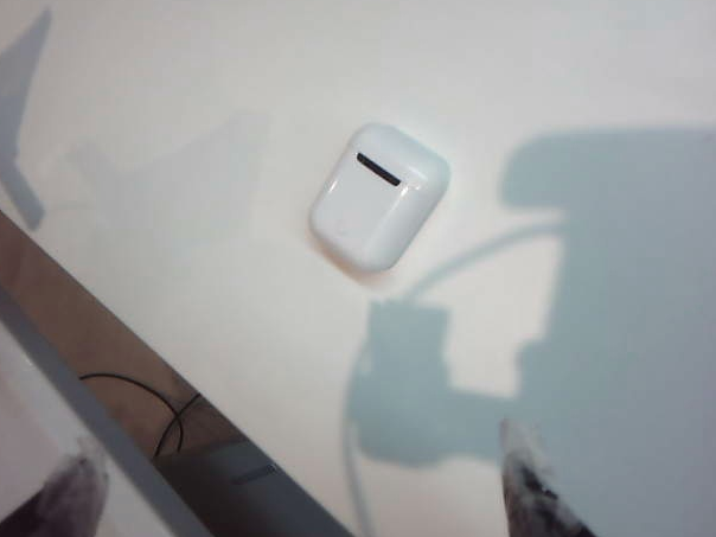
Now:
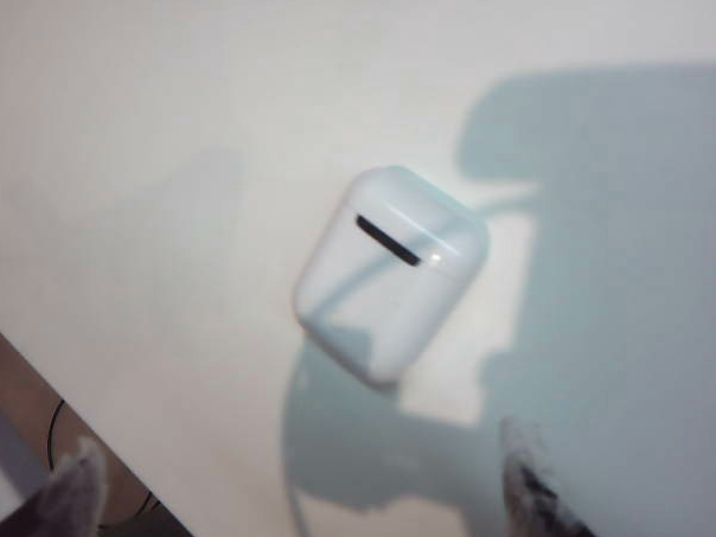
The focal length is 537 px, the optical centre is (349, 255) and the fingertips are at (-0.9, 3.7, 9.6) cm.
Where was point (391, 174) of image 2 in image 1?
[383, 129]
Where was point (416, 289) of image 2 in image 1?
[397, 202]
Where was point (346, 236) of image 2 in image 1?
[350, 168]
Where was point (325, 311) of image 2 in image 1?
[333, 221]
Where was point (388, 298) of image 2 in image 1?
[378, 209]
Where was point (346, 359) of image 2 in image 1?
[347, 255]
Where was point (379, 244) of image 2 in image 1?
[373, 173]
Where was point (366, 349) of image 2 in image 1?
[362, 244]
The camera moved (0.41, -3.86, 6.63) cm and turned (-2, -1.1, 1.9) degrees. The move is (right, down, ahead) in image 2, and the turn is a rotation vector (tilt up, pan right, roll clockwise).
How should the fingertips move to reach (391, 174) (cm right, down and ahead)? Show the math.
Same point in image 1: (383, 129)
Lens distortion: small
With the camera's turn undone = (383, 129) rotated by (2, 1.1, -1.9) degrees = (389, 108)
Shift in y = 108 - 174 = -66 px
Pixels from centre = 108 - 255 = -147 px
Depth = (focal length * move down - pixels from centre * move ahead) / shift = (537 * (-3.86) - (-147) * 6.63) / (-66) = (-2072.82 - (-974.61)) / (-66) = -1098.21 / (-66) = 16.6 cm
Right of the camera = (x - centre x) * depth / focal length = (391 - 349) * 16.6 / 537 = 1.3 cm
Down from the camera = (y - centre y) * depth / focal length = (174 - 255) * 16.6 / 537 = -2.5 cm
Offset = (right, down, depth) - fingertips = (1.3, -2.5, 16.6) - (-0.9, 3.7, 9.6) = (2.2, -6.2, 7.0) cm
Between the fingers? no
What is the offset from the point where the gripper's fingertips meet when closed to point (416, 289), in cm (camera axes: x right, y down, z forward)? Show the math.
Same point in image 1: (397, 202)
Lens distortion: small
With the camera's turn undone = (397, 202) rotated by (2, 1.1, -1.9) degrees = (406, 181)
Shift in y = 181 - 289 = -108 px
Pixels from centre = 181 - 255 = -74 px
Depth = (focal length * move down - pixels from centre * move ahead) / shift = (537 * (-3.86) - (-74) * 6.63) / (-108) = (-2072.82 - (-490.62)) / (-108) = -1582.2 / (-108) = 14.7 cm
Right of the camera = (x - centre x) * depth / focal length = (416 - 349) * 14.7 / 537 = 1.8 cm
Down from the camera = (y - centre y) * depth / focal length = (289 - 255) * 14.7 / 537 = 0.9 cm
Offset = (right, down, depth) - fingertips = (1.8, 0.9, 14.7) - (-0.9, 3.7, 9.6) = (2.7, -2.8, 5.1) cm
Between the fingers? no
